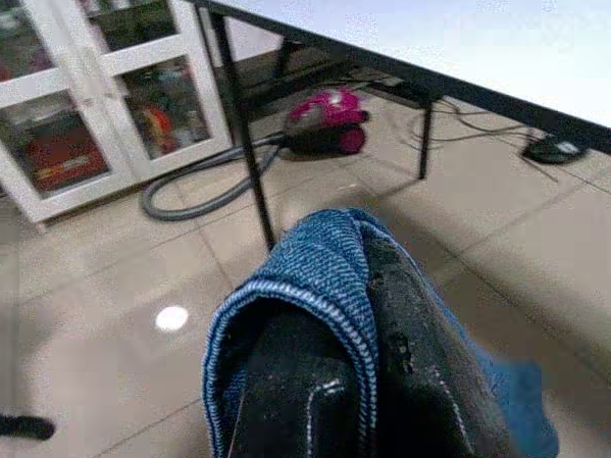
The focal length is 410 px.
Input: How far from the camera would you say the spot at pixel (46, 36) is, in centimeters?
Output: roughly 111.2 centimeters
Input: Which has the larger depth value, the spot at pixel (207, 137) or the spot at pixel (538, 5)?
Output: the spot at pixel (207, 137)
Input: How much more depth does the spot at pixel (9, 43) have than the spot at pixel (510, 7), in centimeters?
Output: roughly 70.0 centimeters
